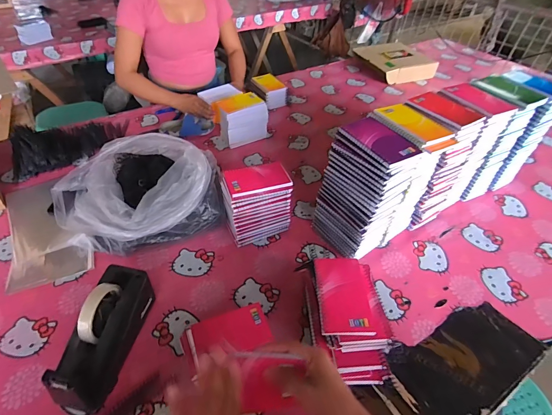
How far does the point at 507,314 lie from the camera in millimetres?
710

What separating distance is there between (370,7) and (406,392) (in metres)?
2.415

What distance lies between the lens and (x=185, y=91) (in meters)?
1.251

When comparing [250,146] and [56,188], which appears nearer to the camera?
[56,188]

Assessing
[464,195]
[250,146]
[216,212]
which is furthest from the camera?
[250,146]

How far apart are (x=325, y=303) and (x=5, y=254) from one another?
2.323 feet

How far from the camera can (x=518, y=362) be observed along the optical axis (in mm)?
644

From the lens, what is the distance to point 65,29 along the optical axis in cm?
185.0

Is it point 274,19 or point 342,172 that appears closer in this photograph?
point 342,172

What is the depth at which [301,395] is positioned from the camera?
0.428 m

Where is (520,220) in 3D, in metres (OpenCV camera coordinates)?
(0.641, 0.030, 0.909)

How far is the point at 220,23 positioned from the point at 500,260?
3.952ft

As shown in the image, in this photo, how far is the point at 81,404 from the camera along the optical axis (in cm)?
49.0

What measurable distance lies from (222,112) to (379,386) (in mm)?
797

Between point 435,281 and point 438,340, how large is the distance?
0.443 ft

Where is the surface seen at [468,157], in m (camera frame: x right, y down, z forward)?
(0.431, -0.115, 0.758)

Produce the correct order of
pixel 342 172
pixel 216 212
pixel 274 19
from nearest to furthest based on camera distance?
pixel 342 172, pixel 216 212, pixel 274 19

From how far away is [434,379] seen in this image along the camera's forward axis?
60.4 centimetres

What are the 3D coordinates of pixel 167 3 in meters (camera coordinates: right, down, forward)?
(-0.376, -0.702, 1.050)

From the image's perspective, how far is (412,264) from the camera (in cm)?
76.7

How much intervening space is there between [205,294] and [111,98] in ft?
7.083

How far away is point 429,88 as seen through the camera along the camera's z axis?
1503 mm

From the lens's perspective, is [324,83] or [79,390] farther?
[324,83]
